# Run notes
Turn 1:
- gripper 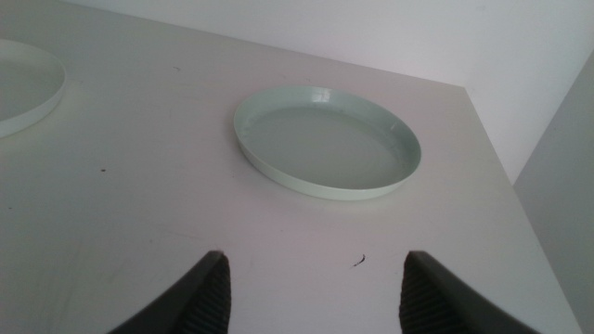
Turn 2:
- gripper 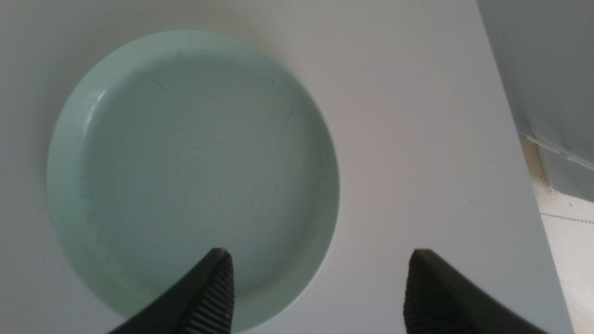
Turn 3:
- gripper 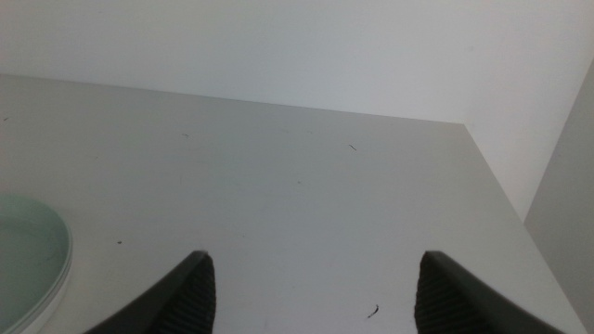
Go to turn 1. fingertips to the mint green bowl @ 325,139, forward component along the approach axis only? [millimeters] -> 315
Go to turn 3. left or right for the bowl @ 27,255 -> left
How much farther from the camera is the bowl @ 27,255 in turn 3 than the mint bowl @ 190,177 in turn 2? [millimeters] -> 43
